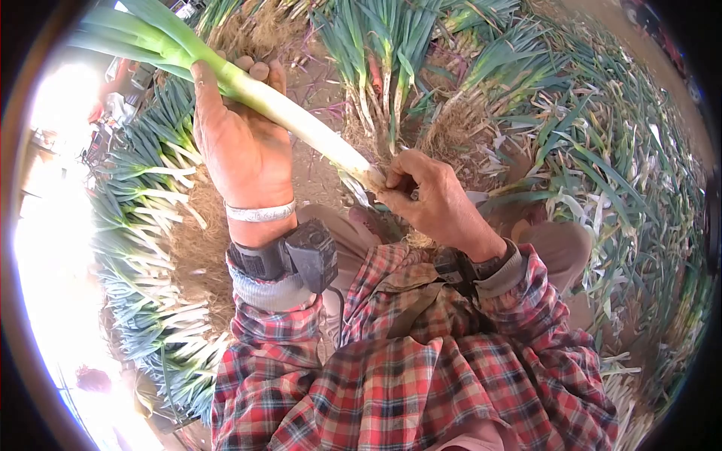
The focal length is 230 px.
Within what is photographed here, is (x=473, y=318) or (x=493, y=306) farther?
(x=473, y=318)

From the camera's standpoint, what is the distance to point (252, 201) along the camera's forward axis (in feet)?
0.493

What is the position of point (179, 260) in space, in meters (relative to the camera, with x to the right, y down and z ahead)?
(-0.767, 0.151, 0.685)

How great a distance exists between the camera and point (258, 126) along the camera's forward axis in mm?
163

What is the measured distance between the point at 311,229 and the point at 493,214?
30.89 inches

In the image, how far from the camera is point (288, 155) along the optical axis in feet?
0.543

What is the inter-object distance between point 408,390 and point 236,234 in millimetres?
195

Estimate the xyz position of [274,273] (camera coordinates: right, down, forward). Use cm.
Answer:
(-8.3, 4.4, 18.5)

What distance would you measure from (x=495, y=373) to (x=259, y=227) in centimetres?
25.9

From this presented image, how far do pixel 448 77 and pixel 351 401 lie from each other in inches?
43.40

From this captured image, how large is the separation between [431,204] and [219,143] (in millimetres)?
194

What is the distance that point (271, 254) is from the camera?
17.6cm

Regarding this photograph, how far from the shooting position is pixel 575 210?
0.592 m

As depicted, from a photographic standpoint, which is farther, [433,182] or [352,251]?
[352,251]

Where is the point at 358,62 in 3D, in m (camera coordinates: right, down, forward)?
(-0.050, -0.655, 0.781)

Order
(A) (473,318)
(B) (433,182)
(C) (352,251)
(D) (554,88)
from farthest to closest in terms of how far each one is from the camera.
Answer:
(D) (554,88) > (C) (352,251) > (A) (473,318) > (B) (433,182)

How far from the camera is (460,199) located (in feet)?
0.740

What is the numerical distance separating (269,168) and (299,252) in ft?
0.215

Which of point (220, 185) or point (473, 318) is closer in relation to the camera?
point (220, 185)

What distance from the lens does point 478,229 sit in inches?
8.74

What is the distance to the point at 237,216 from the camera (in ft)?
0.489

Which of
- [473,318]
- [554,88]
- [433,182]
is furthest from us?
[554,88]

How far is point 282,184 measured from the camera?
0.540ft
